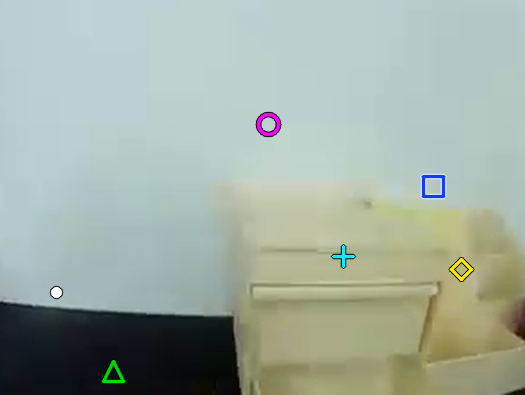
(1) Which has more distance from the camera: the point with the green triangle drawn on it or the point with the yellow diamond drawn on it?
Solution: the point with the yellow diamond drawn on it
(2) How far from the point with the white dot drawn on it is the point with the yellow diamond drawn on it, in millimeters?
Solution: about 476 mm
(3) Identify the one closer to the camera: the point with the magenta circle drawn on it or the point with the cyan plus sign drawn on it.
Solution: the point with the cyan plus sign drawn on it
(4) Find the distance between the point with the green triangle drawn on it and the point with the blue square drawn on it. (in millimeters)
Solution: about 419 mm
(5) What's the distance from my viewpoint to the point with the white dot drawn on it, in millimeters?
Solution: about 411 mm
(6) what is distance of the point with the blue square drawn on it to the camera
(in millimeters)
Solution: about 444 mm
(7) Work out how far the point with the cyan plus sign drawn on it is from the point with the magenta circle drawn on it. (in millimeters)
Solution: about 225 mm
